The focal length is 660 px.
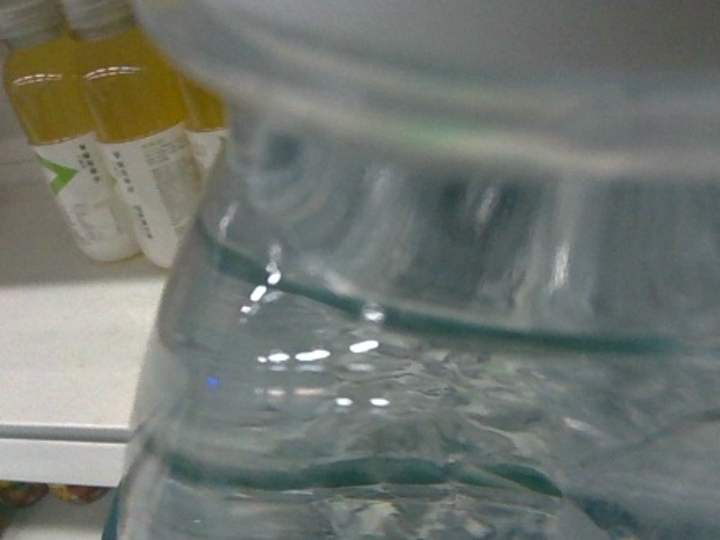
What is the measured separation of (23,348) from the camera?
410 mm

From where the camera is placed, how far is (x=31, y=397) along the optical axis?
0.365m

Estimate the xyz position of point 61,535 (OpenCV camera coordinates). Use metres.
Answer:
(-0.308, 0.275, 0.646)

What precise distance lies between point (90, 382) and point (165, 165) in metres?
0.139

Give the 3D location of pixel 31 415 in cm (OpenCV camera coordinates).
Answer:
(-18.2, 8.1, 35.0)

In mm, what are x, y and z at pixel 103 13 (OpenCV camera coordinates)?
(-150, -150, 379)

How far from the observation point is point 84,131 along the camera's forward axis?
420 mm

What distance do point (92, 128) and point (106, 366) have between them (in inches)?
6.23

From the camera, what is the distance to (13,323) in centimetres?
43.8

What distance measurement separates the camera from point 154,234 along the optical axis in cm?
42.9

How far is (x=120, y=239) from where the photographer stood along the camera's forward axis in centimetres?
46.5

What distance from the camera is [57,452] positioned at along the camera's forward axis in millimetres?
338

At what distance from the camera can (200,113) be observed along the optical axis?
0.375 metres

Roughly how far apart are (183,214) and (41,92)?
0.119 m

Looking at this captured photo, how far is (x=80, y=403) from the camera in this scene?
0.350 meters
